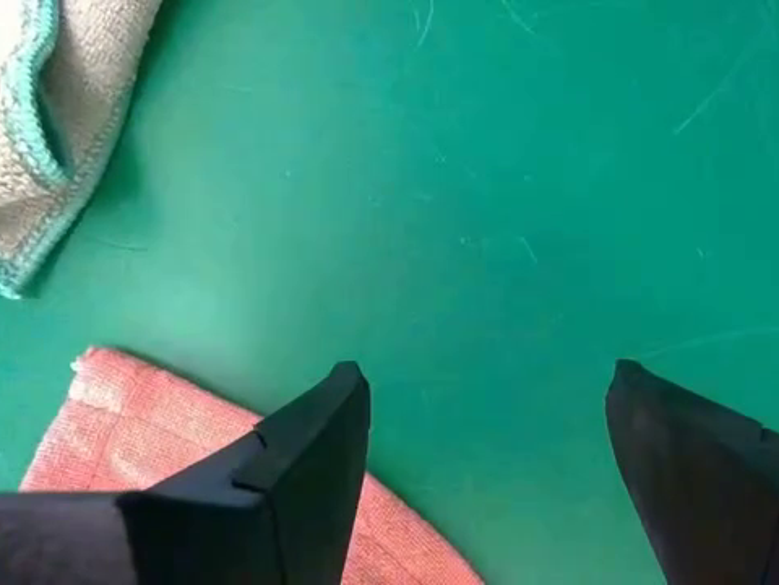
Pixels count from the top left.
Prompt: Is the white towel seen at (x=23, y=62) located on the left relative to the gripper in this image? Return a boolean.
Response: True

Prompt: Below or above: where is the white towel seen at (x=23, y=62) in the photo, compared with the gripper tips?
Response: Above

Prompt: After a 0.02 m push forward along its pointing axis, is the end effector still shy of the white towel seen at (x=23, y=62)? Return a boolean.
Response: True

